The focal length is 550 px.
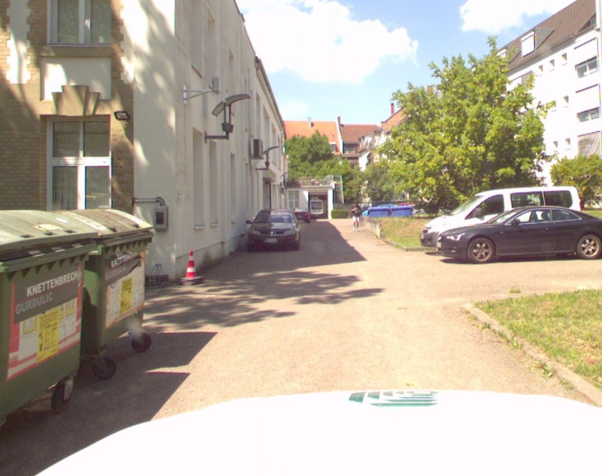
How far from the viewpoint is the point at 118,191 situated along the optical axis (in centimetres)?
1143

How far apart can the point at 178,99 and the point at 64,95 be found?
6.84ft

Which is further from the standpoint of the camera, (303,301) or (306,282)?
(306,282)

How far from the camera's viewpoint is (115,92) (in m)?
11.3

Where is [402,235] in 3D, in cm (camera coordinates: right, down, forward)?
(456, -12, 2373)

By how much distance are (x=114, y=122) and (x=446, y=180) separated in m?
18.5

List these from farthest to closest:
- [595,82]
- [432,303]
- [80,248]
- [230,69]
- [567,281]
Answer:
[595,82], [230,69], [567,281], [432,303], [80,248]

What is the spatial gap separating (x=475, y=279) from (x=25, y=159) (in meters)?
8.90

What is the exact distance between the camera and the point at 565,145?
3707cm

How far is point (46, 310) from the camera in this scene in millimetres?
3992

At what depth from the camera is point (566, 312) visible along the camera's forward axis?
6.29 metres

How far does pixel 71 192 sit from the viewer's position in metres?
12.2

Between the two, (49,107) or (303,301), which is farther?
(49,107)

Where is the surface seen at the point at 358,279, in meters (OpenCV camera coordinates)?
(1.23, 0.79, 11.08)

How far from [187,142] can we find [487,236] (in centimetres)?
720

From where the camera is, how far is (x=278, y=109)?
39.5m

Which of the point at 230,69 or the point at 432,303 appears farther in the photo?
the point at 230,69

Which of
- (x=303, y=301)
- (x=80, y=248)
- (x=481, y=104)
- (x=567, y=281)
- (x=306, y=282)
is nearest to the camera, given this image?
(x=80, y=248)

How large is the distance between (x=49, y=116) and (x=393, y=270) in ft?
25.0

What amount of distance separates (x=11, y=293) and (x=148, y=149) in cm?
796

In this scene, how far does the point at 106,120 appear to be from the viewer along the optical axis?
38.2 ft

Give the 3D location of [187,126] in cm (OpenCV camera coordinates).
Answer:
(-235, -240, 1220)

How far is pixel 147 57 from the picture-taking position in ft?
36.3
